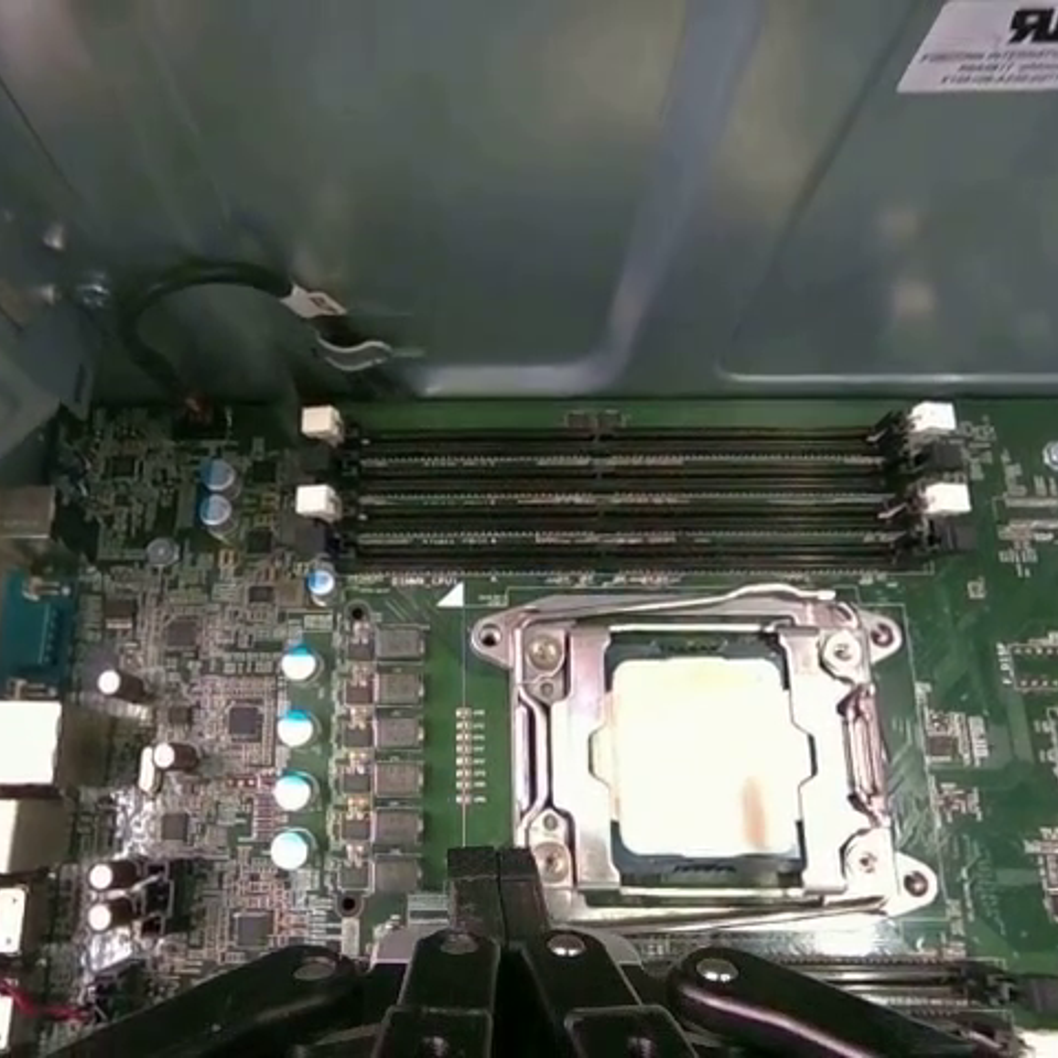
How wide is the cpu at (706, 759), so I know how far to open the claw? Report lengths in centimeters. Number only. 4.9
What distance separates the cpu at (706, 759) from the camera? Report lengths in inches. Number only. 7.6
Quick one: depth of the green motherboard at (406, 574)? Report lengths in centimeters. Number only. 21.6
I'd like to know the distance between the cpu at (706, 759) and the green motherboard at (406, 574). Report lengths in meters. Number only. 0.082
